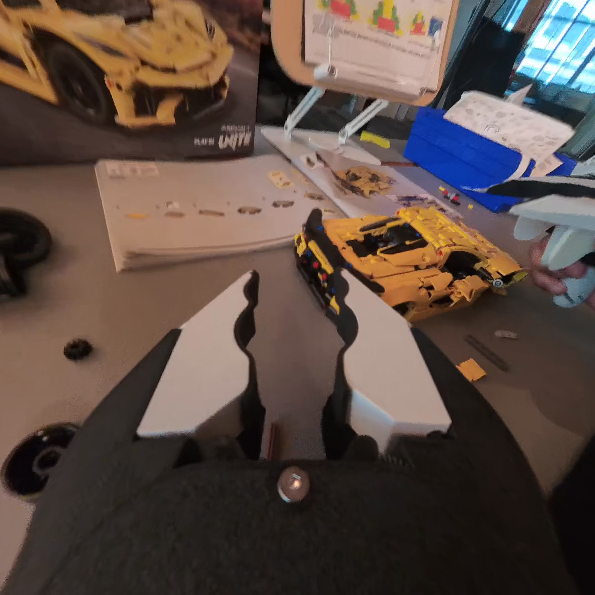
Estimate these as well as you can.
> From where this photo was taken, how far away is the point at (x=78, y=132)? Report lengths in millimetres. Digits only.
296
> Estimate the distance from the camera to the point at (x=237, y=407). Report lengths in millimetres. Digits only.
68
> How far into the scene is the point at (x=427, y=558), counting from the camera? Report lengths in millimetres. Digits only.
41
